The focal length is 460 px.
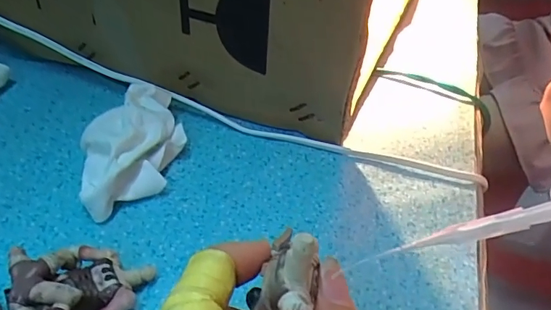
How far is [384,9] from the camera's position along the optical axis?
72.2 cm

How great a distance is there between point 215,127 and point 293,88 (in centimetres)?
6.1

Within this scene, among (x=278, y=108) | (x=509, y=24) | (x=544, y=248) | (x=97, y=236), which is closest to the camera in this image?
(x=97, y=236)

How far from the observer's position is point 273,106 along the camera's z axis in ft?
0.984

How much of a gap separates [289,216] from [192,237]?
0.054 metres

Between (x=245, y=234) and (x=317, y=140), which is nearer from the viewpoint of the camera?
(x=245, y=234)

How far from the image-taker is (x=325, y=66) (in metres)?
0.268

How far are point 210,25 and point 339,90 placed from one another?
0.086 metres

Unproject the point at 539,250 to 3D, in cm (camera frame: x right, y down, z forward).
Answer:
(69.2, 25.1, 121.6)

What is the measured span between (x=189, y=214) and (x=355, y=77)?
12.1cm

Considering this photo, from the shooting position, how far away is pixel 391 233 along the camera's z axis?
9.86 inches

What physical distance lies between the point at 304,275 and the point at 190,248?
10.9 centimetres

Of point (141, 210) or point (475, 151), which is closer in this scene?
point (141, 210)

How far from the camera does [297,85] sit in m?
0.282

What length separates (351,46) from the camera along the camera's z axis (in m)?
0.255

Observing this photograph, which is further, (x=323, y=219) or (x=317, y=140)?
(x=317, y=140)

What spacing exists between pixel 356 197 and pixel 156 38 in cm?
16.3

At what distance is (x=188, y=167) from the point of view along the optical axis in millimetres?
280

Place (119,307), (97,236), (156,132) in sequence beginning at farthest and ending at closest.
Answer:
(156,132)
(97,236)
(119,307)

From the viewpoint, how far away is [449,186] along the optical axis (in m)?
0.282

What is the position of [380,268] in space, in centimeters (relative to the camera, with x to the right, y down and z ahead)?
(5.3, 5.7, 23.2)

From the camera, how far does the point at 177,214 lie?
251mm

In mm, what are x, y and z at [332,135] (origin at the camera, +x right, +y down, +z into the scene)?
(36, -12, 293)
